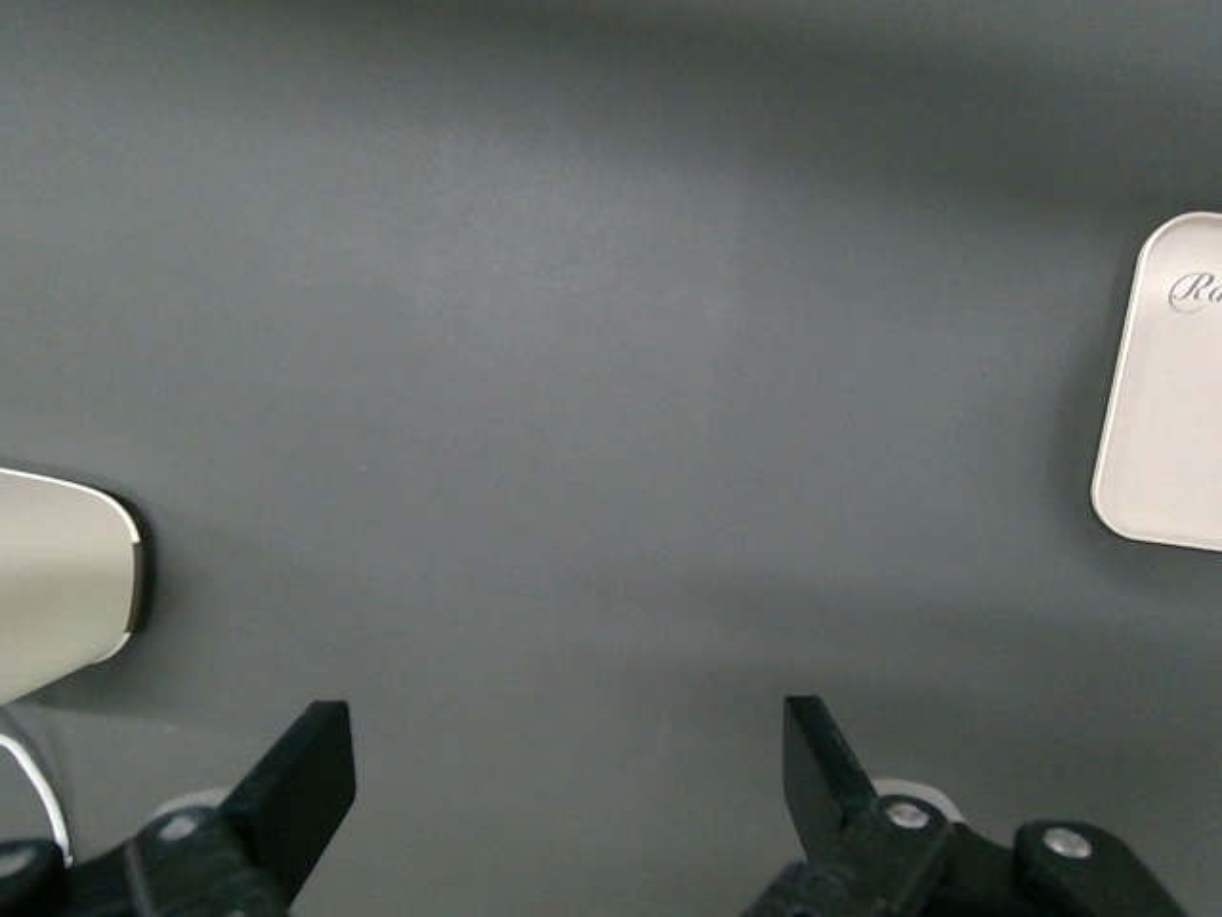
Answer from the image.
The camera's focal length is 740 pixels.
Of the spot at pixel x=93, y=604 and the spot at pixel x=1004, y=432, the spot at pixel x=1004, y=432 is lower.
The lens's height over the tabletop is five hundred twenty-three millimetres.
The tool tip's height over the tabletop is three hundred sixty-seven millimetres.
